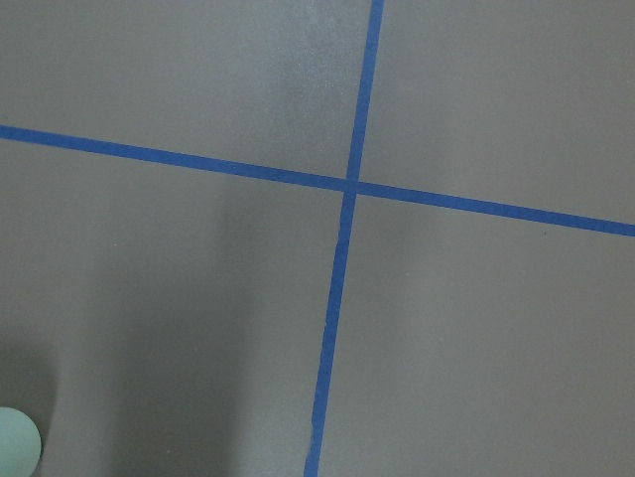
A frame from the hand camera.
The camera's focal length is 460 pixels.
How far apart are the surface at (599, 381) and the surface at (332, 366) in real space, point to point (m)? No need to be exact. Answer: 0.22 metres.
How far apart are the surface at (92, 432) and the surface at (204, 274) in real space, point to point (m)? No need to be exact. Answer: 0.14 metres.
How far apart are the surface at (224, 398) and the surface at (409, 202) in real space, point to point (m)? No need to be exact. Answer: 0.21 metres.
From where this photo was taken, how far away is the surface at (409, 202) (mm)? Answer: 370 millimetres.
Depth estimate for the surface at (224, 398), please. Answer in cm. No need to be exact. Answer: 34 centimetres.
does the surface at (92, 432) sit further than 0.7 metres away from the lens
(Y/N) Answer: N.
